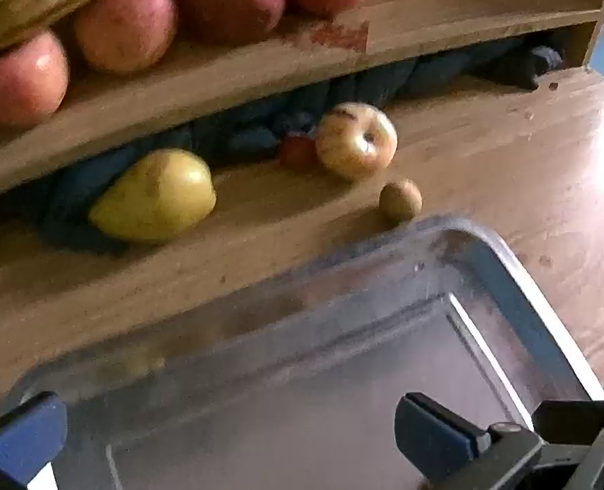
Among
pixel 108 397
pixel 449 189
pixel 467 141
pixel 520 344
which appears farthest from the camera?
pixel 467 141

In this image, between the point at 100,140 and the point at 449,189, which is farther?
the point at 449,189

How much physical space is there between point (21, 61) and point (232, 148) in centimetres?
14.6

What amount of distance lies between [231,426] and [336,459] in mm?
55

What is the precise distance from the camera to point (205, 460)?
233 millimetres

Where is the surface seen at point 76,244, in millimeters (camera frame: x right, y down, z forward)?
(-140, -1, 300)

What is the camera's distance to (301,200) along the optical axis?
33.1cm

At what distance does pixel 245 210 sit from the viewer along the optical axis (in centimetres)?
32.6

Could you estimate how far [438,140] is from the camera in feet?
1.205

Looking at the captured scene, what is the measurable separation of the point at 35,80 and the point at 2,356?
0.529ft

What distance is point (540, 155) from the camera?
0.363m

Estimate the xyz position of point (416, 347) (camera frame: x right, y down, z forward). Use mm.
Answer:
(63, 55, 273)

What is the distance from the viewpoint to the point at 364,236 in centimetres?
31.6

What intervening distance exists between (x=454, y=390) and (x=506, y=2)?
1.029ft

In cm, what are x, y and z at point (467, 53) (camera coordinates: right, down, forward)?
(13.9, -15.6, 38.7)

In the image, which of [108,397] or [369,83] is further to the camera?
[369,83]

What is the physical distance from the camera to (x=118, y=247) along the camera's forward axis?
301mm

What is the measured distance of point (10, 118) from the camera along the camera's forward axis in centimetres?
25.3

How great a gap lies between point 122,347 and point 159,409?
0.037 metres

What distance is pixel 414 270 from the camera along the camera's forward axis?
0.300 m

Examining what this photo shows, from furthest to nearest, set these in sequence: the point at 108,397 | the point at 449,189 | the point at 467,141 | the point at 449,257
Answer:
the point at 467,141 > the point at 449,189 > the point at 449,257 > the point at 108,397

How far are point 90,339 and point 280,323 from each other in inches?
4.25

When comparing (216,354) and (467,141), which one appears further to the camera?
(467,141)
